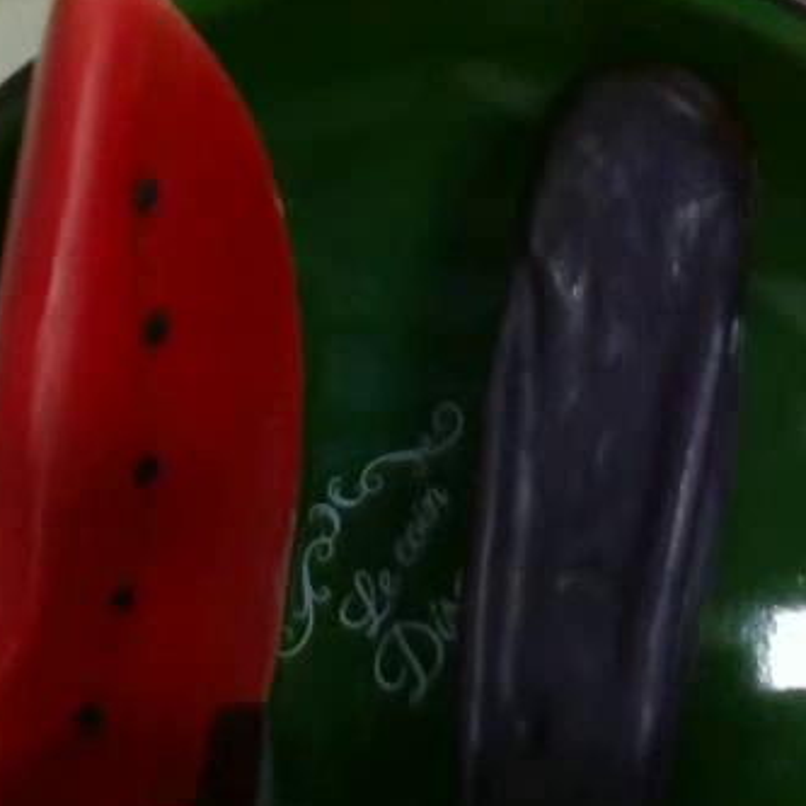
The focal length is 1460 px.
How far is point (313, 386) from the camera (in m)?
0.255
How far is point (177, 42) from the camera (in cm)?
18.8
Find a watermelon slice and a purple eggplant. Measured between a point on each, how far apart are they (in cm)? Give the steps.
Watermelon slice: at (122, 524), depth ≈ 20.0 cm
Purple eggplant: at (611, 407), depth ≈ 21.4 cm
Offset across the image ≈ 7.1 cm
Depth offset = 21.4 − 20.0 = 1.4 cm
Distance = √(offset across the image² + depth offset²) = √(7.1² + 1.4²) = 7.2 cm
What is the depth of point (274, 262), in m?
0.223
